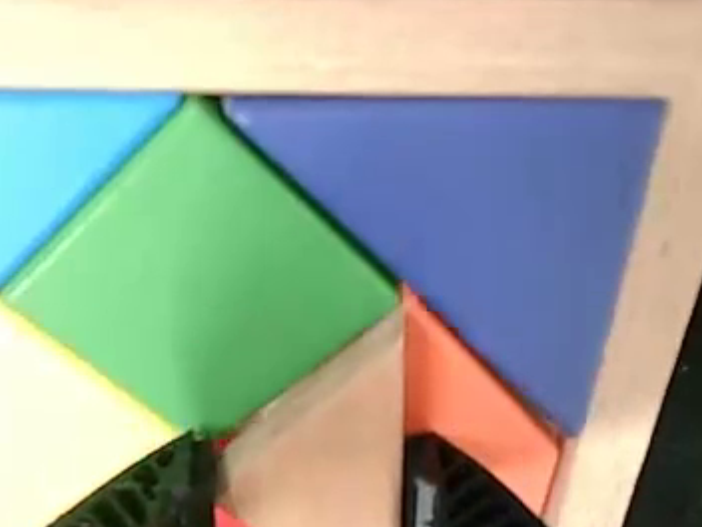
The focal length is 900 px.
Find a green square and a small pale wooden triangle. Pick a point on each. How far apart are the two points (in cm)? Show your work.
Green square: pixel (200, 284), depth ≈ 11.5 cm
Small pale wooden triangle: pixel (314, 460), depth ≈ 12.1 cm
Offset in the image plane ≈ 2.7 cm
Depth offset = 12.1 − 11.5 = 0.6 cm
Total distance = √(offset in the image plane² + depth offset²) = √(2.7² + 0.6²) = 2.8 cm
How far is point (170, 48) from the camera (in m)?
0.099
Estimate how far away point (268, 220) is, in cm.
10.9
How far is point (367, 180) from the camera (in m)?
0.106
